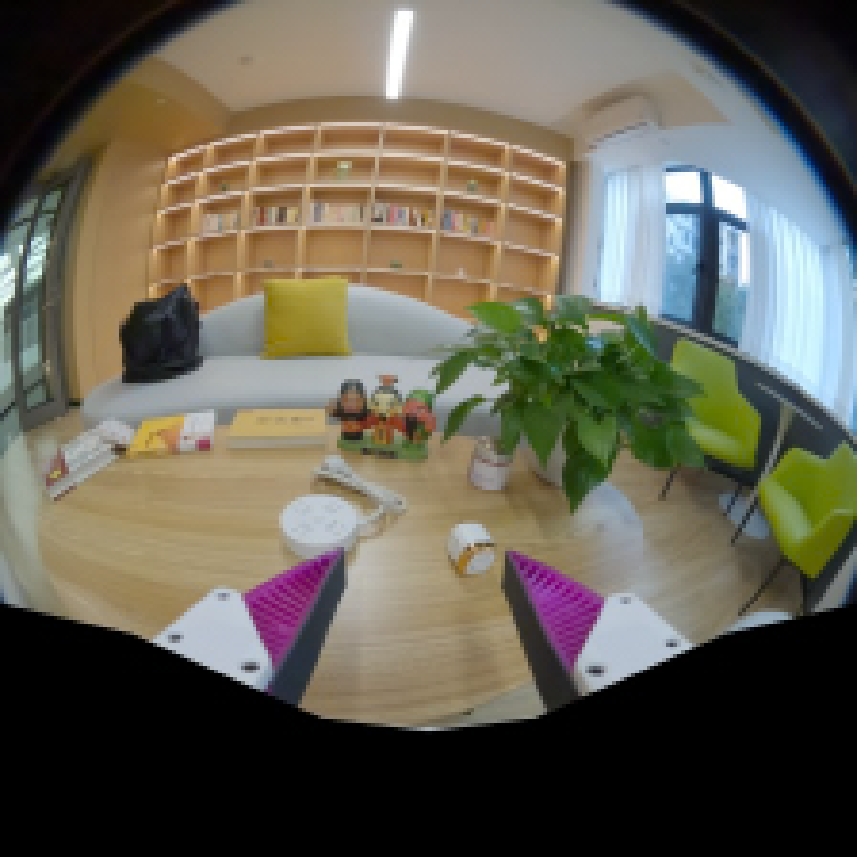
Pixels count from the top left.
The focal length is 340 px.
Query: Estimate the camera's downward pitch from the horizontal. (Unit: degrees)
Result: 25
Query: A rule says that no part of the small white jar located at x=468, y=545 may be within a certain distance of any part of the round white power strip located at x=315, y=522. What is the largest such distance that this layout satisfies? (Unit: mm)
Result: 112
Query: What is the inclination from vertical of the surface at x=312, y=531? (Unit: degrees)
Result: 89
